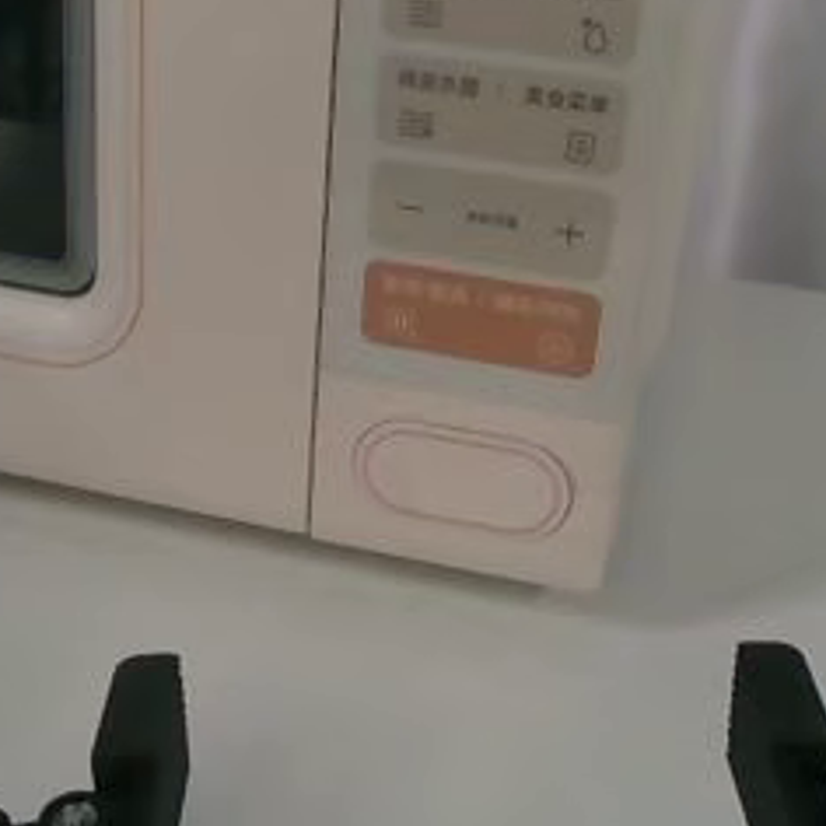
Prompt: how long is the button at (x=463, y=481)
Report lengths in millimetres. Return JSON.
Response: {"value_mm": 57}

